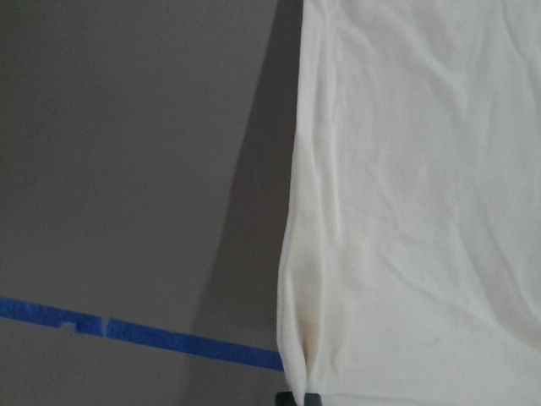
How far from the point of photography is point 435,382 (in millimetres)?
223

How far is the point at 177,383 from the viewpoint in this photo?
0.669 ft

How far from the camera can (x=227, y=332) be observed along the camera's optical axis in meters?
0.207

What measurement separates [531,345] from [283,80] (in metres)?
0.209

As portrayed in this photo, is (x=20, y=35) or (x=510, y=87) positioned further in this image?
(x=510, y=87)

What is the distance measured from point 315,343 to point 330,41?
14.2 cm

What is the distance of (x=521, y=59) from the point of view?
8.16 inches

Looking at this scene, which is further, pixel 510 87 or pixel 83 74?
pixel 510 87

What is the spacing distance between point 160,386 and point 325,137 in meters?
0.153

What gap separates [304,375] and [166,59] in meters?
0.157

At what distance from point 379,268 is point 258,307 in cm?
6.7

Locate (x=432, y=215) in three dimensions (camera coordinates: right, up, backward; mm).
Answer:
(87, -5, -211)

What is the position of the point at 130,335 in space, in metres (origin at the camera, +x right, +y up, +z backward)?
(-0.071, -0.066, -0.200)

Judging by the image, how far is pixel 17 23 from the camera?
0.178m

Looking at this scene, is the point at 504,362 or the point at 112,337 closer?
the point at 112,337

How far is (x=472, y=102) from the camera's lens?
207 millimetres

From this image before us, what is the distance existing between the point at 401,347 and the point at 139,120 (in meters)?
0.183

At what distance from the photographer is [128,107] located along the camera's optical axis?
7.50 inches

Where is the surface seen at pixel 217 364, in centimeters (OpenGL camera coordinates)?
(-2.8, -8.3, -20.6)

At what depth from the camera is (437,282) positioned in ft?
0.708

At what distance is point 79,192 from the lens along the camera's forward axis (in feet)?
0.633
